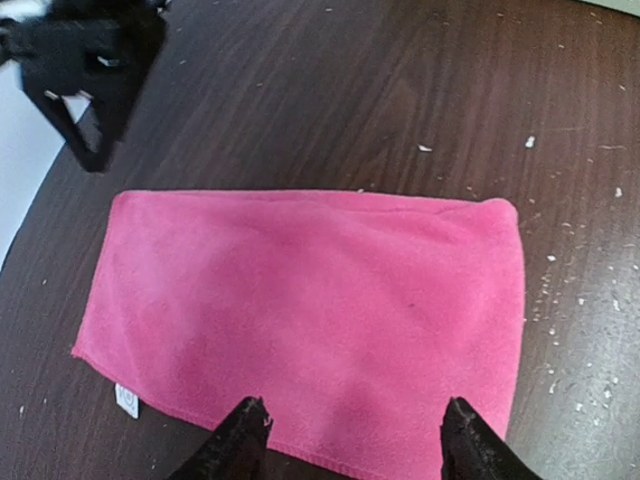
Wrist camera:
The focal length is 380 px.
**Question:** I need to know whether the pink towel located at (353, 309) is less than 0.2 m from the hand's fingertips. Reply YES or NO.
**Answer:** YES

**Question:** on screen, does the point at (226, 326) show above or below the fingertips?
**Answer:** above

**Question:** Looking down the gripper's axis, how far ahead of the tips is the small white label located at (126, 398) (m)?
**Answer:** 0.084 m

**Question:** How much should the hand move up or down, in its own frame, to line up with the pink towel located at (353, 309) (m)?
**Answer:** down: 0.039 m

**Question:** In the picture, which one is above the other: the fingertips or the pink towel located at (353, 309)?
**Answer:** the pink towel located at (353, 309)

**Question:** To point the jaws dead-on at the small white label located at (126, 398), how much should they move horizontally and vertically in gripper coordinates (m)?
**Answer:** left: 0.162 m; down: 0.120 m

